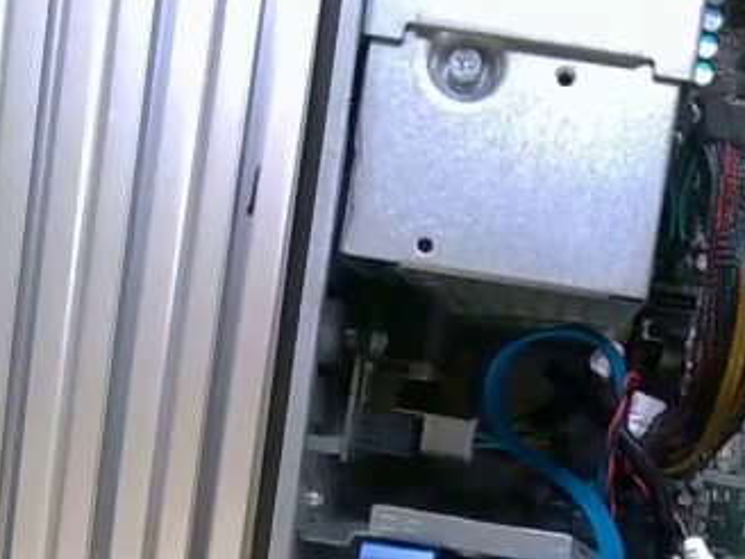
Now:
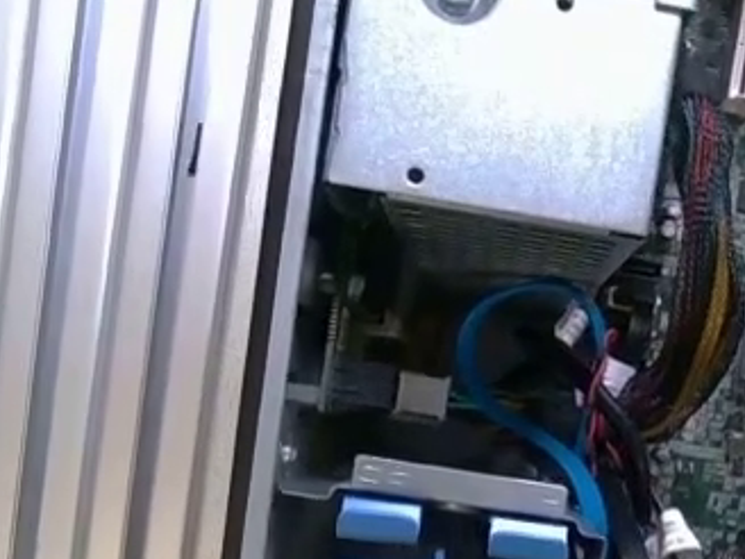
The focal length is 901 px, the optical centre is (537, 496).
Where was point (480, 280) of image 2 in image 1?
[509, 323]
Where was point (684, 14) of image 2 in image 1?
[682, 84]
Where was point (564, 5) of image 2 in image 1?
[565, 80]
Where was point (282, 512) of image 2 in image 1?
[306, 555]
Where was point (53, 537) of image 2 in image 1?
[123, 556]
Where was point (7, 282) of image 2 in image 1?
[83, 319]
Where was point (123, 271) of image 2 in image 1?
[187, 307]
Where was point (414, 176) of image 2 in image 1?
[423, 246]
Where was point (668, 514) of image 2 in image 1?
[691, 543]
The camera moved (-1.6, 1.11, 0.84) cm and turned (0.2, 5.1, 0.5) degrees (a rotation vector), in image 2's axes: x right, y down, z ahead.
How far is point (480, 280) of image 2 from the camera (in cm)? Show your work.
Same point in image 1: (509, 323)
Lens distortion: small
With the camera's turn undone = (509, 323) rotated by (-0.2, -5.1, -0.5) degrees = (427, 326)
Shift in x = 427 − 480 = -53 px
Pixels from centre = 427 − 537 = -110 px
Depth = (focal length × move right − pixels from centre × move ahead) / shift = (901 × (-1.6) − (-110) × 0.84) / (-53) = (-1441.6 − (-92.4)) / (-53) = -1349.2 / (-53) = 25.5 cm
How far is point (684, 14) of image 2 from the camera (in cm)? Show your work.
Same point in image 1: (682, 84)
Lens distortion: small
With the camera's turn undone = (682, 84) rotated by (-0.2, -5.1, -0.5) degrees = (597, 91)
Shift in x = 597 − 684 = -87 px
Pixels from centre = 597 − 537 = 60 px
Depth = (focal length × move right − pixels from centre × move ahead) / shift = (901 × (-1.6) − 60 × 0.84) / (-87) = (-1441.6 − 50.4) / (-87) = -1492 / (-87) = 17.1 cm
